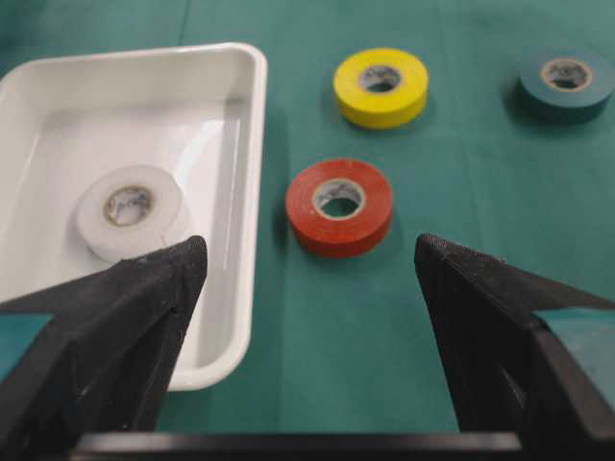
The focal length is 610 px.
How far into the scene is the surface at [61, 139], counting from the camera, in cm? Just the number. 51.8
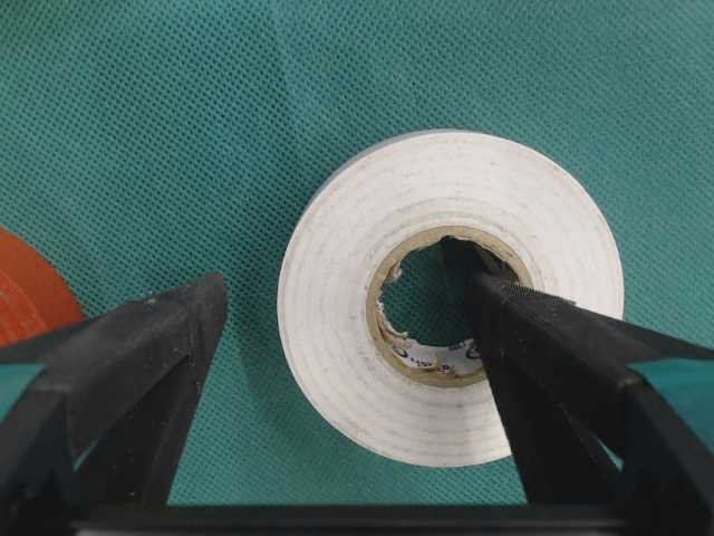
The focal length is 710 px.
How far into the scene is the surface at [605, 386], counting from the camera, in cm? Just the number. 9.9
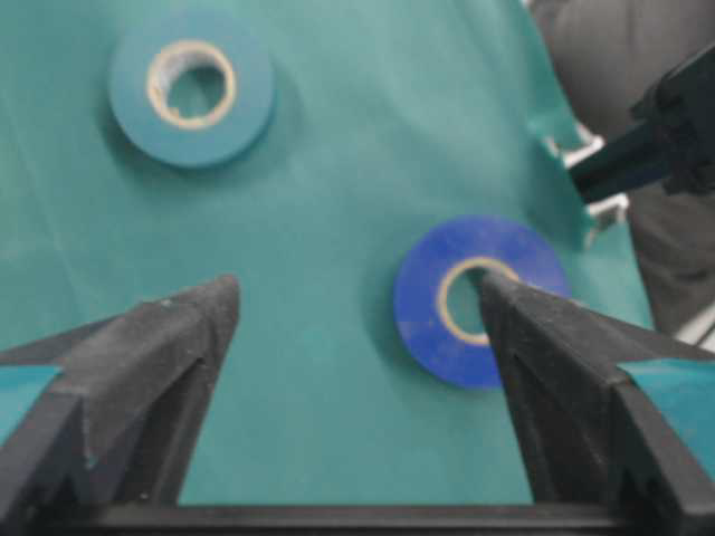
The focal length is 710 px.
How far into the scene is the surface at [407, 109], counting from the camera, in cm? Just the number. 33.2
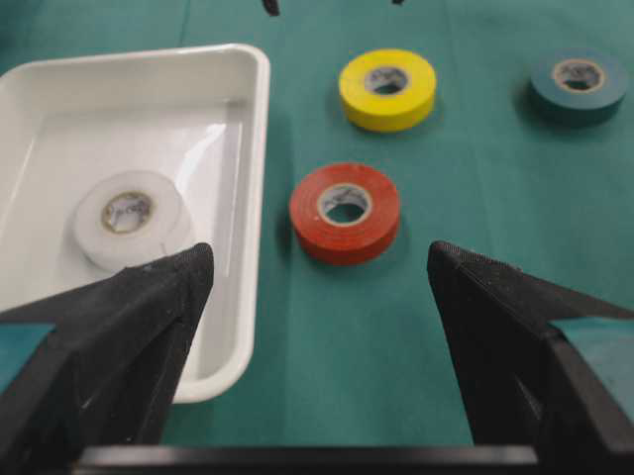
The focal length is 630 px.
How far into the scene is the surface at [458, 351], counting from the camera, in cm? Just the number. 14.0
